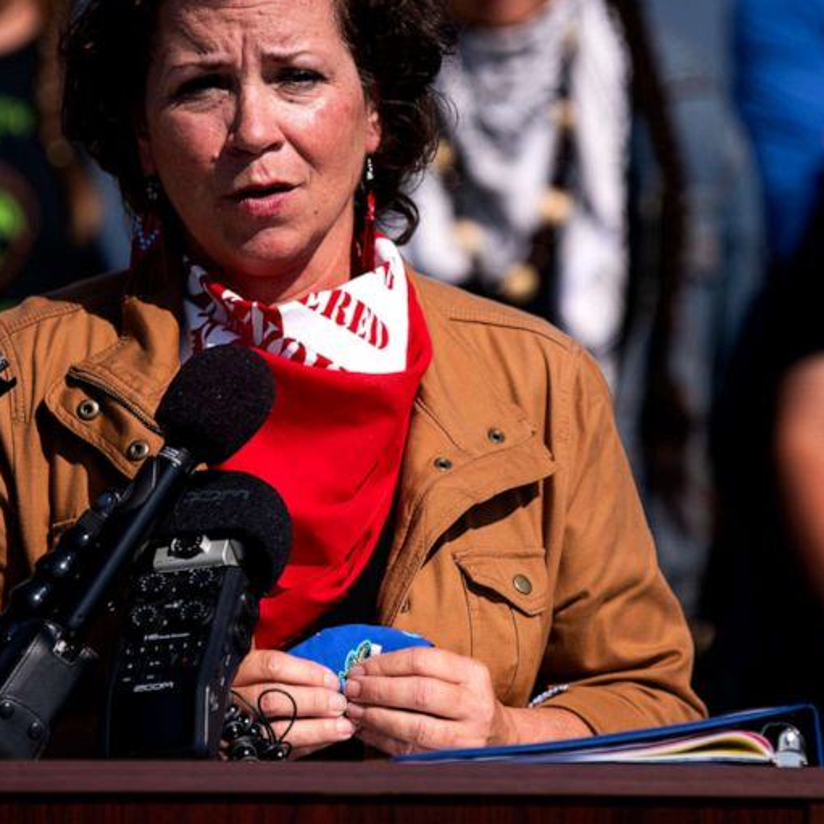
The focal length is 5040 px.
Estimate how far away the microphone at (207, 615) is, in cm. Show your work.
Edge pixels: (203, 472), (194, 759)
True span across the view ≈ 31.4 cm
Apparent span = √((203 − 194)² + (759 − 472)²) = 287 px
Depth = focal length × true span ÷ apparent span = 5040 × 31.4 ÷ 287 = 551.4 cm
